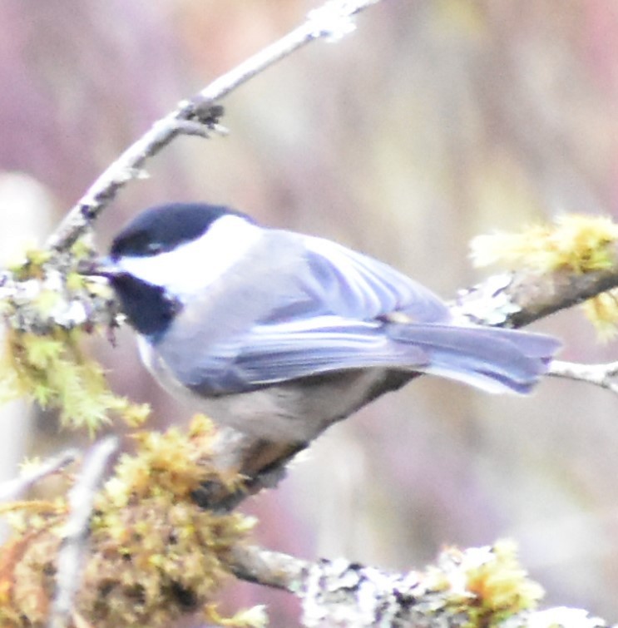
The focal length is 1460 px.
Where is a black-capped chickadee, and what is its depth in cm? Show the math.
Location: (291, 323)
Edge pixels: (95, 274), (537, 380)
Apparent size = √((537 - 95)² + (380 - 274)²) = 455 px
Physical size ≈ 10.8 cm
Depth = focal length · physical size / apparent size = 1460 · 10.8 / 455 = 34.7 cm
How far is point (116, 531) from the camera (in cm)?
29.5
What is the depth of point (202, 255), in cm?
35.6
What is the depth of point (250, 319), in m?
0.349
